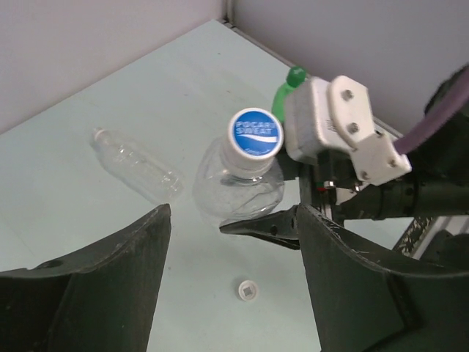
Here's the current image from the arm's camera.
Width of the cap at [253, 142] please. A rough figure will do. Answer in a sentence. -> I'd put it at 3 cm.
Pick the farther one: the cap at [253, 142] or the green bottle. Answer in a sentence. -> The green bottle is the more distant one.
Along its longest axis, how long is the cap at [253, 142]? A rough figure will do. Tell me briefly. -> around 4 cm
